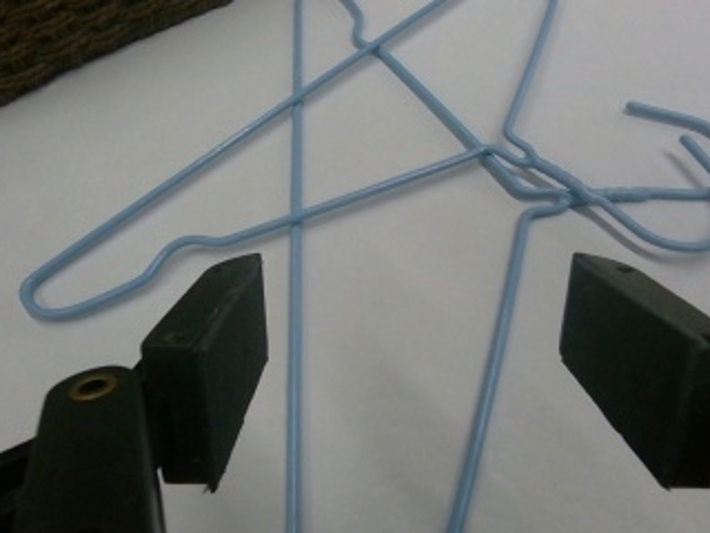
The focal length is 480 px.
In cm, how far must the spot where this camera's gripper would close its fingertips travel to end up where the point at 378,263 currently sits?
9.3

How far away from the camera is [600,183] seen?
0.213 meters

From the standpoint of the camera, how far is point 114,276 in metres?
0.217

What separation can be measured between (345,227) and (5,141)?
8.07 inches

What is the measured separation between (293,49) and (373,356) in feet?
0.652

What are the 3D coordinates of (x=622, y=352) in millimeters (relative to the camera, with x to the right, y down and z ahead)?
(45, 14, 80)

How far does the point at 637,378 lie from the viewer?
0.249 ft

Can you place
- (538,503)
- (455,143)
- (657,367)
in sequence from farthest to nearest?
(455,143) → (538,503) → (657,367)

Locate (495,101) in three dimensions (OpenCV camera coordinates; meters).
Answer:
(0.073, -0.086, 0.247)

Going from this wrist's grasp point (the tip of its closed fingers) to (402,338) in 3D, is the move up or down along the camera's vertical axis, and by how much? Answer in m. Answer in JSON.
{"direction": "down", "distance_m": 0.021}

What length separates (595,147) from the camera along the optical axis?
224 millimetres

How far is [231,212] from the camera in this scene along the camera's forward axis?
9.02 inches

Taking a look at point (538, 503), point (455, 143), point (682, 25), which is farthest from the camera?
point (682, 25)

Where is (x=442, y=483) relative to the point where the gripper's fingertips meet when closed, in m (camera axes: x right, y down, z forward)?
(0.017, 0.065, 0.045)

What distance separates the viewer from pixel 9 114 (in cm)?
28.4

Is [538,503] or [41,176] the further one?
[41,176]

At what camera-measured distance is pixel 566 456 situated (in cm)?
15.6

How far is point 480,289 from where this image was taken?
0.192m

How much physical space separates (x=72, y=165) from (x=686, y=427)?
0.930 feet

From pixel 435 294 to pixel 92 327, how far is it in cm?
14.4

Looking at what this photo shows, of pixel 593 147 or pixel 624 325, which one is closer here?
pixel 624 325

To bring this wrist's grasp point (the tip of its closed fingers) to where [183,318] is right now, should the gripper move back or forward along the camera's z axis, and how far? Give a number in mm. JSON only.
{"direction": "back", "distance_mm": 37}

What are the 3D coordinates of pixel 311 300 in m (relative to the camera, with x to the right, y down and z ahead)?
(-0.018, 0.014, 0.199)

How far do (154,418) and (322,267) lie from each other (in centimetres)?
14.0

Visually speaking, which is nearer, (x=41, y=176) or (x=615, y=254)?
(x=615, y=254)

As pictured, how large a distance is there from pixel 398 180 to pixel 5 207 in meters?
0.197

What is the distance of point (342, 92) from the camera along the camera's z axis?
264 mm
